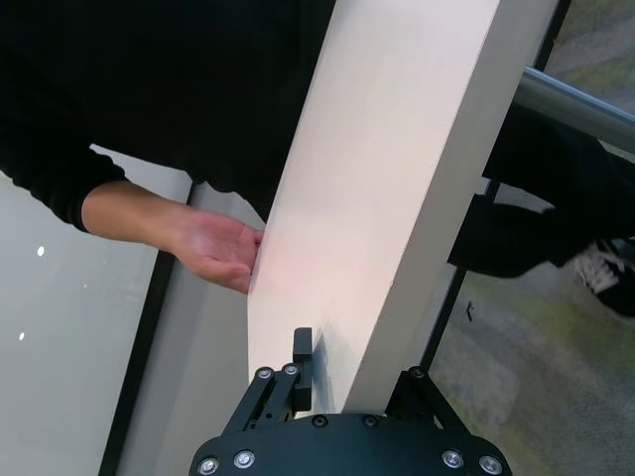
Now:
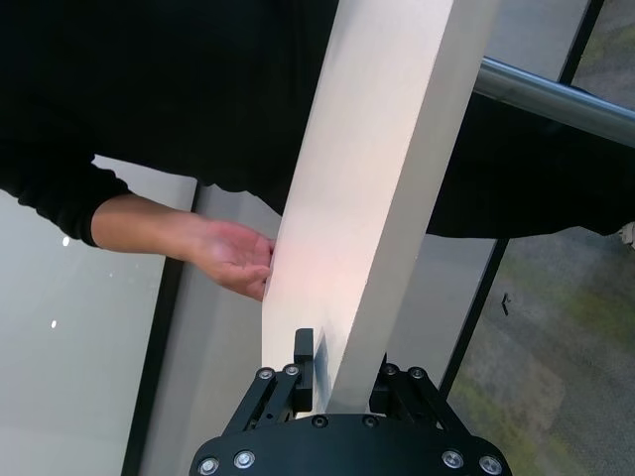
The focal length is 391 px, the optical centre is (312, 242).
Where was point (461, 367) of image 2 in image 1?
[430, 371]
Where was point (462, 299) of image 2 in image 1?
[432, 308]
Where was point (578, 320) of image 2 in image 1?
[531, 322]
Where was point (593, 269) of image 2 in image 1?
[544, 277]
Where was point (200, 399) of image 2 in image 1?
[182, 397]
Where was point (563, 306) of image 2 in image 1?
[518, 311]
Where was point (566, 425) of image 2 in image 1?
[519, 417]
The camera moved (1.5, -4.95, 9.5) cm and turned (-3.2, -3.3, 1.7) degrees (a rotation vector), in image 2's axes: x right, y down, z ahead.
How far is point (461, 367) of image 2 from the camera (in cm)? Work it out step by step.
Same point in image 1: (430, 371)
Lens distortion: small
Without the rotation = (430, 371) rotated by (3.2, 3.3, -1.7) degrees = (456, 346)
Parallax in y = 346 − 367 = -21 px
Pixels from centre = 346 − 242 = 104 px
Depth = (focal length × move down − pixels from centre × move ahead) ÷ parallax = (391 × (-4.95) − 104 × 9.5) ÷ (-21) = (-1935.45 − 988) ÷ (-21) = -2923.45 ÷ (-21) = 139.2 cm
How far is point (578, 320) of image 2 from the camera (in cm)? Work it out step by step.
Same point in image 1: (531, 322)
Lens distortion: small
Without the rotation = (531, 322) rotated by (3.2, 3.3, -1.7) degrees = (561, 295)
Parallax in y = 295 − 320 = -25 px
Pixels from centre = 295 − 242 = 53 px
Depth = (focal length × move down − pixels from centre × move ahead) ÷ parallax = (391 × (-4.95) − 53 × 9.5) ÷ (-25) = (-1935.45 − 503.5) ÷ (-25) = -2438.95 ÷ (-25) = 97.6 cm
